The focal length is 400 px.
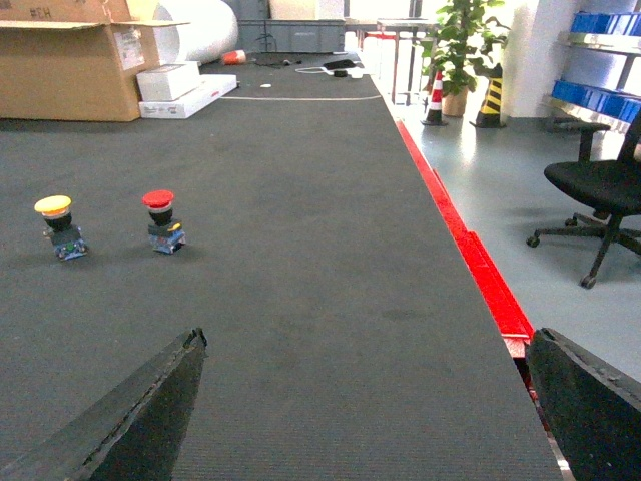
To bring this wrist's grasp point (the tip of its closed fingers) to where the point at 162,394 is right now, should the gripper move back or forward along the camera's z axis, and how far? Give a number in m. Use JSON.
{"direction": "back", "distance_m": 0.023}

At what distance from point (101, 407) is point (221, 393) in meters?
0.295

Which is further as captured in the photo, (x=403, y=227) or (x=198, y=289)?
(x=403, y=227)

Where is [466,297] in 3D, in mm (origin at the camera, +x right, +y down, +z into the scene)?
(160, 57, 465)

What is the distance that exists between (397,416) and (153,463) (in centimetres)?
28.4

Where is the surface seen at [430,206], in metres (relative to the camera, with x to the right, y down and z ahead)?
(0.173, -0.070, 0.683)

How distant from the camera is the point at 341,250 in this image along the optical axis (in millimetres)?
556

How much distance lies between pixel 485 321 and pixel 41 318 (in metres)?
0.472

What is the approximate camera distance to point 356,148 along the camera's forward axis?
0.953 m

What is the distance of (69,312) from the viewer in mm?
434

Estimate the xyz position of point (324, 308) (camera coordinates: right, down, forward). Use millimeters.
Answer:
(-4, 66, 445)

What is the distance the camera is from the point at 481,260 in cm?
54.2

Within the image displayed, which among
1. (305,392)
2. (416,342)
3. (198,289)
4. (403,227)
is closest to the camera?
(305,392)

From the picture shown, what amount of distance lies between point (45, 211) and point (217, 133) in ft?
2.018

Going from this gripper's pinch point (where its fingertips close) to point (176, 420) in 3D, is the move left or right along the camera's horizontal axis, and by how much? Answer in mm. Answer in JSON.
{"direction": "left", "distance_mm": 41}

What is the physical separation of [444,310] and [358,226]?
0.215 m

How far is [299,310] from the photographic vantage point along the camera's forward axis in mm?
441

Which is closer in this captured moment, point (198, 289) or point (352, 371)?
point (352, 371)

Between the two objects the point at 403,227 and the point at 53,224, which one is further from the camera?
the point at 403,227

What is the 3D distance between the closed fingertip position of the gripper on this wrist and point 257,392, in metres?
0.275

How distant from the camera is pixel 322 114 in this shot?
48.48 inches

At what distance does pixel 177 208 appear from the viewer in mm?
661

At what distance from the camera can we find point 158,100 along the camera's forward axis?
3.796 feet

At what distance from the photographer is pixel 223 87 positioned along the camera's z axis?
147.1cm

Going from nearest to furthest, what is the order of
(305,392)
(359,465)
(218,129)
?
(359,465)
(305,392)
(218,129)

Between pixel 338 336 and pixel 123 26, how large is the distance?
1.112 m

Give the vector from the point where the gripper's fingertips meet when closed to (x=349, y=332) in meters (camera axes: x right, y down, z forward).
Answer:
(0.013, 0.063, 0.310)
